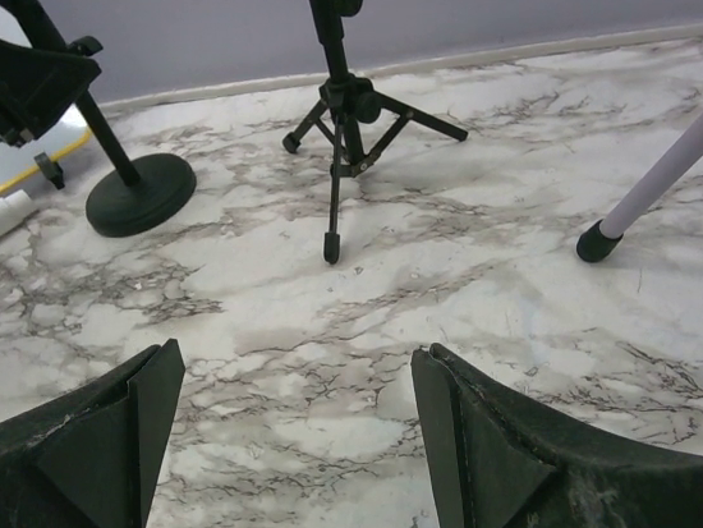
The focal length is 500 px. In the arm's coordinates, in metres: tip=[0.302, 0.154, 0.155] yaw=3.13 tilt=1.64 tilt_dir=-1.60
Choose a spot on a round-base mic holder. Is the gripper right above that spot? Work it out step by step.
Round-base mic holder: at (123, 211)
Where the gripper would land: (380, 525)
Error right in the image ≈ -0.211 m
Error up in the image ≈ 0.294 m
Image right, in the arm's axes = (cos(yaw), sin(yaw)) = (cos(3.13), sin(3.13)) = (-1.000, 0.012)
Image up, in the arm's axes = (-sin(yaw), cos(yaw)) = (-0.012, -1.000)
Move = error right * image right + error up * image up = -0.211 * (-1.000, 0.012) + 0.294 * (-0.012, -1.000) = (0.207, -0.297) m
New position = tip + move = (0.302, 0.154) + (0.207, -0.297) = (0.509, -0.143) m
Length of the move = sqrt(0.207^2 + (-0.297)^2) = 0.362 m
Lined up (within 0.02 m)? 0.362 >= 0.02, so no
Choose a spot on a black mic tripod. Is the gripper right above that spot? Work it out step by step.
Black mic tripod: at (349, 96)
Where the gripper would land: (380, 525)
Error right in the image ≈ 0.019 m (measured in the arm's xy plane; from this camera angle, the point appears left of the landing spot)
Error up in the image ≈ 0.266 m
Image right, in the arm's axes = (cos(yaw), sin(yaw)) = (cos(3.13), sin(3.13)) = (-1.000, 0.012)
Image up, in the arm's axes = (-sin(yaw), cos(yaw)) = (-0.012, -1.000)
Move = error right * image right + error up * image up = 0.019 * (-1.000, 0.012) + 0.266 * (-0.012, -1.000) = (-0.022, -0.266) m
New position = tip + move = (0.302, 0.154) + (-0.022, -0.266) = (0.280, -0.112) m
Length of the move = sqrt((-0.022)^2 + (-0.266)^2) = 0.267 m
Lined up (within 0.02 m)? 0.267 >= 0.02, so no
